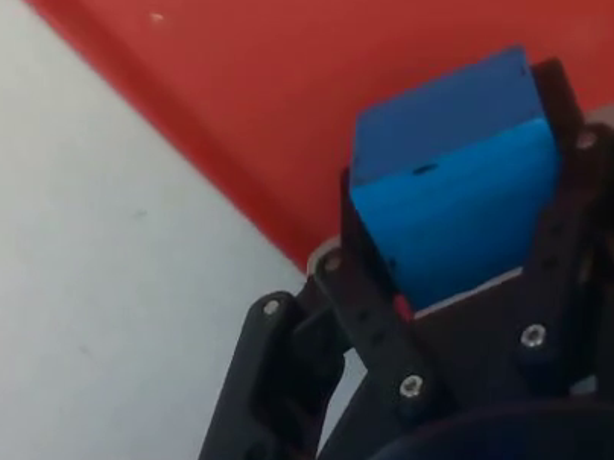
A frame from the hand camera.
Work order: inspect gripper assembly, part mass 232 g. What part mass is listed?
232 g

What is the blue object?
A blue block

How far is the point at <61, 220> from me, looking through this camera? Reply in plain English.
Roughly 37.7cm from the viewpoint.

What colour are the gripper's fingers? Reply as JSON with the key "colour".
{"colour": "black"}

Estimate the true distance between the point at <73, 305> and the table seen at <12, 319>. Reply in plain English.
Approximately 2.8cm.

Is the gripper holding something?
Yes, the gripper is holding something between its fingers.

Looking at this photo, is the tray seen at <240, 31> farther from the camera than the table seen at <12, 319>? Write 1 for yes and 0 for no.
0

